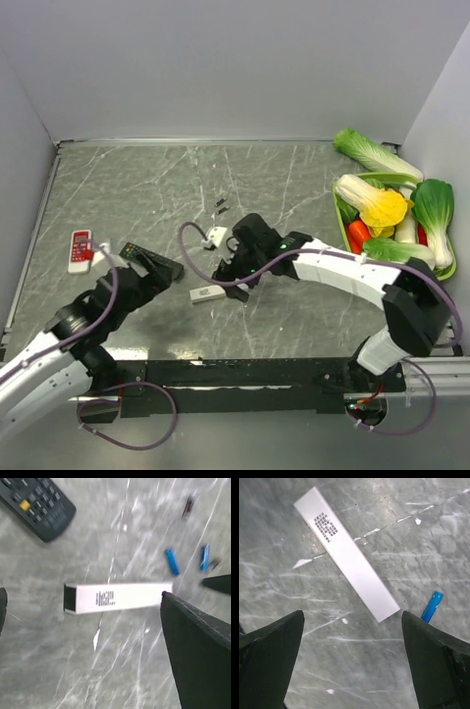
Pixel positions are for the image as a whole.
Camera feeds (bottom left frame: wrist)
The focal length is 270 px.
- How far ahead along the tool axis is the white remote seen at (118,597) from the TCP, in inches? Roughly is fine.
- roughly 3 inches
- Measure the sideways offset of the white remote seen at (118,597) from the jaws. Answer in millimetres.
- right: 33 millimetres
